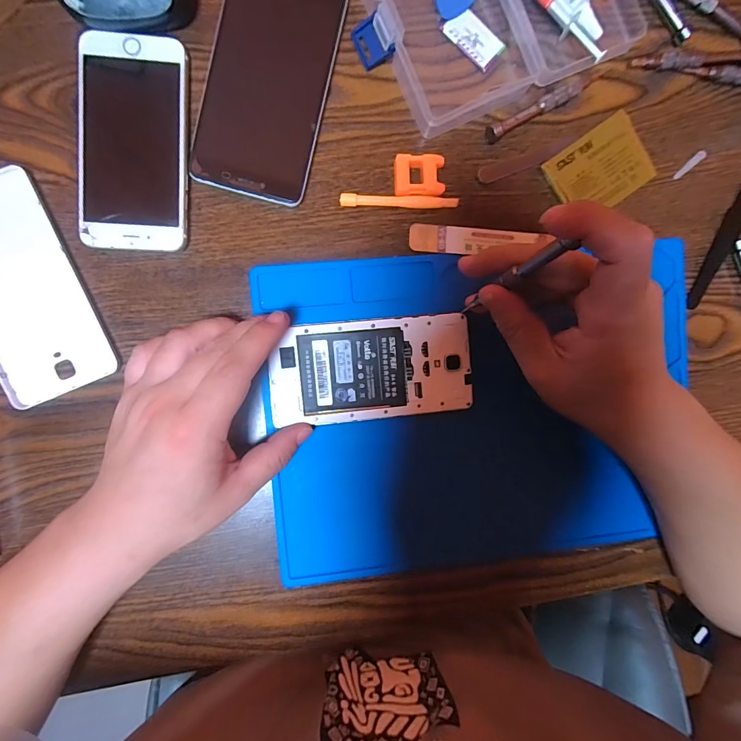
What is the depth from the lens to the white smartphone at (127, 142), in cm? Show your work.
Edge pixels: (133, 33), (133, 251)
Actual span across the line of sight ≈ 14.2 cm
Span in the image = 251 - 33 = 218 px
Focal length ≈ 380 px
Depth = focal length × actual span / span in the image = 380 × 14.2 / 218 = 24.8 cm
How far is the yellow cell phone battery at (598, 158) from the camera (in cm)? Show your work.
Edge pixels: (557, 198), (641, 140)
Actual span across the line of sight ≈ 7.5 cm
Span in the image = √((641 - 557)² + (198 - 140)²) = 102 px
Depth = focal length × actual span / span in the image = 380 × 7.5 / 102 = 27.9 cm
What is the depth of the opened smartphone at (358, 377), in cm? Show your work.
Edge pixels: (268, 379), (471, 361)
Actual span across the line of sight ≈ 14.2 cm
Span in the image = √((471 - 268)² + (379 - 361)²) = 204 px
Depth = focal length × actual span / span in the image = 380 × 14.2 / 204 = 26.5 cm
